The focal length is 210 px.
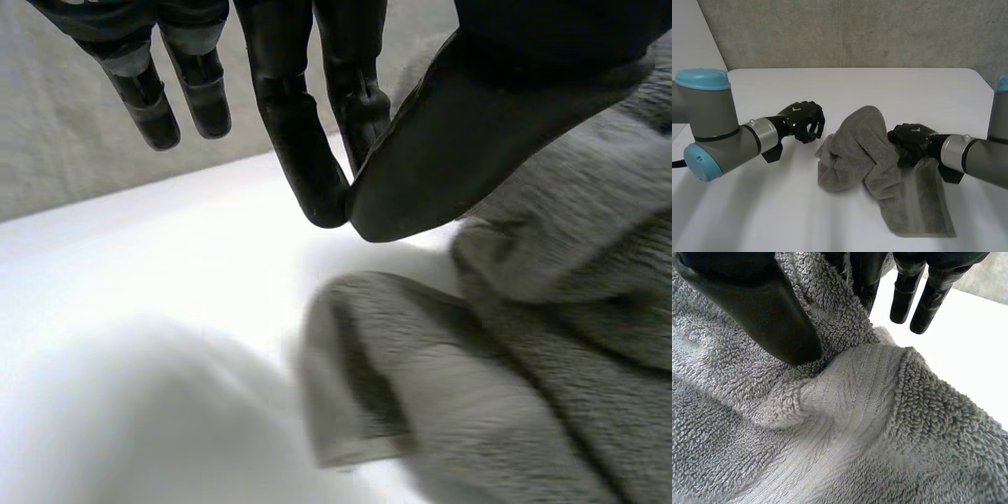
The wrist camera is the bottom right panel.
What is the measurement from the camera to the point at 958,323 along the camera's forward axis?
1.360 ft

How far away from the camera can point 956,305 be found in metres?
0.489

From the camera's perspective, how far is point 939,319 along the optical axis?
0.420 meters

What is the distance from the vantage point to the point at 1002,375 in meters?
0.310

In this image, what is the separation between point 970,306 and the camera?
48.9cm

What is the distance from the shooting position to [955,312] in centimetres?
45.3

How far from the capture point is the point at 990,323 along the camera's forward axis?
42.6 cm

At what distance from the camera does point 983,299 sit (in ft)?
1.755
